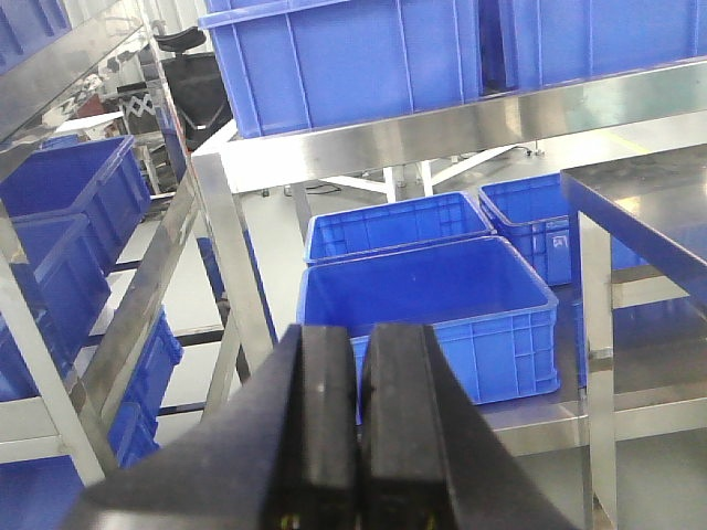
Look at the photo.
### Between point (95, 338) and point (495, 512), which is further from where the shot was taken?
point (95, 338)

### Between point (129, 440) and point (310, 421), which is further from where the shot was taken?
point (129, 440)

### Between point (423, 394) and point (542, 231), which is further from where the shot was taken?
point (542, 231)

